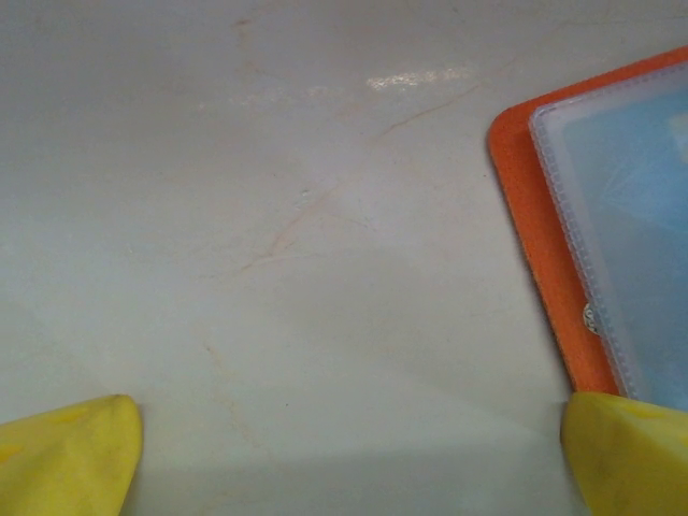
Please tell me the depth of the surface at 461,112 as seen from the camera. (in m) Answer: 0.100
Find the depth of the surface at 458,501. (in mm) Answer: 93
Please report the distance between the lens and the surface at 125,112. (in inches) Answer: 4.0
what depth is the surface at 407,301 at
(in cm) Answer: 9.6
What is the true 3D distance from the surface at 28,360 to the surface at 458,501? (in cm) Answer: 10.2
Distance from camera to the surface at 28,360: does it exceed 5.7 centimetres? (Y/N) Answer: Y
